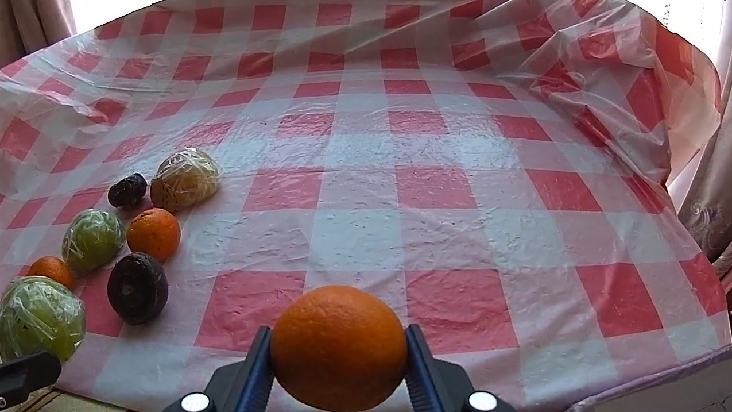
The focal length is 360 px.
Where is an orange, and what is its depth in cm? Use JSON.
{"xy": [336, 347], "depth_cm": 9.5}
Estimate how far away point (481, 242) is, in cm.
21.2
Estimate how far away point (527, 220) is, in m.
0.223
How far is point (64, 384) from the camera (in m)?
0.154
